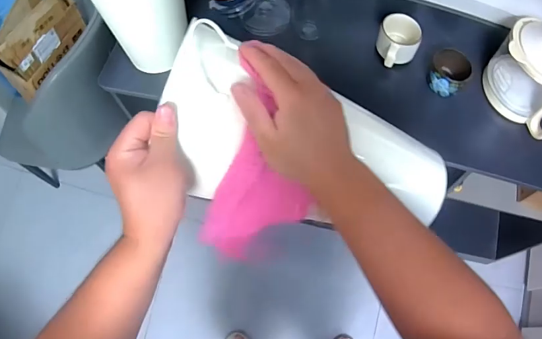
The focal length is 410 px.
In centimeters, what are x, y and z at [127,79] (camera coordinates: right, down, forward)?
(-30.8, -19.4, 82.2)

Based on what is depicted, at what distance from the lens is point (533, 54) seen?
588mm

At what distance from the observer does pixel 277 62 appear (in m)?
0.366

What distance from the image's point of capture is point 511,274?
144.1 centimetres

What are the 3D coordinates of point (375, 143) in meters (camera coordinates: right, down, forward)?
(0.113, -0.029, 0.429)

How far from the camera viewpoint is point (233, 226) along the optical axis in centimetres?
40.4

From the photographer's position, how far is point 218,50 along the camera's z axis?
375mm

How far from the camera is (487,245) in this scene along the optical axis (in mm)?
1388

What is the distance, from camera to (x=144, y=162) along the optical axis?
1.055 feet

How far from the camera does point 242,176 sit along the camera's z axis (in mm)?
374

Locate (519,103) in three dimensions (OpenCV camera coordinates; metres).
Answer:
(0.491, -0.135, 0.690)

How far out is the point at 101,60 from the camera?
77.9 centimetres
